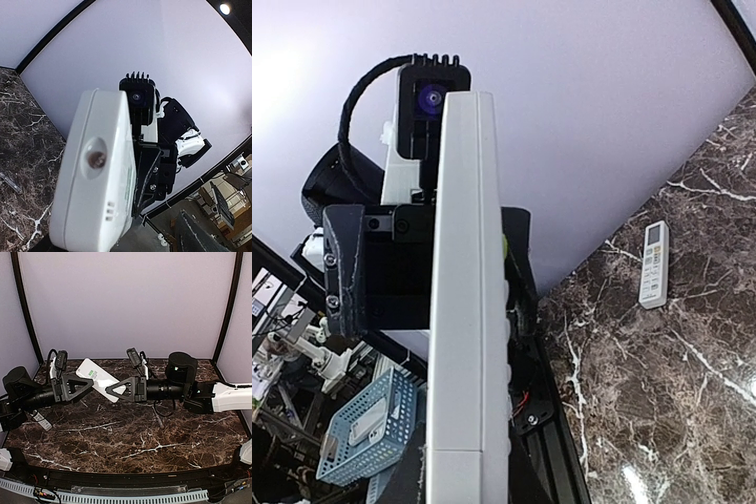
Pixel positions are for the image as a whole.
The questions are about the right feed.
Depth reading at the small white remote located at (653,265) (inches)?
Depth: 19.2 inches.
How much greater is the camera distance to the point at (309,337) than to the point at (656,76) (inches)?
Looks like 23.1 inches.
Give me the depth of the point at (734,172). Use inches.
About 19.2 inches.
